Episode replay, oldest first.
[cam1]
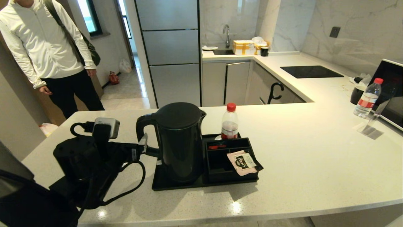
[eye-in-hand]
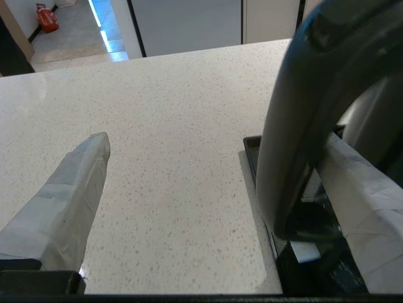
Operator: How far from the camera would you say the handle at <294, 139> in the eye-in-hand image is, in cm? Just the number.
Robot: 12.8
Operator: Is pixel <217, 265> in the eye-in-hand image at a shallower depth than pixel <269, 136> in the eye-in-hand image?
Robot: No.
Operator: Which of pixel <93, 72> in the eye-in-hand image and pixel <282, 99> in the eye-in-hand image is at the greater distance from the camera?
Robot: pixel <93, 72> in the eye-in-hand image
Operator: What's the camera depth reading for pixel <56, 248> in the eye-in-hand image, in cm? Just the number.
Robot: 8.3
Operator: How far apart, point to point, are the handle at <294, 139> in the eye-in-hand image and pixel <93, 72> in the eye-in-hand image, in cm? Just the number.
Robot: 53.2
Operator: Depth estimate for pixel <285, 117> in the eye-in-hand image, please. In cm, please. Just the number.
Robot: 12.8
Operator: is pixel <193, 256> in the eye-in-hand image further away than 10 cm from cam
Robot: Yes.
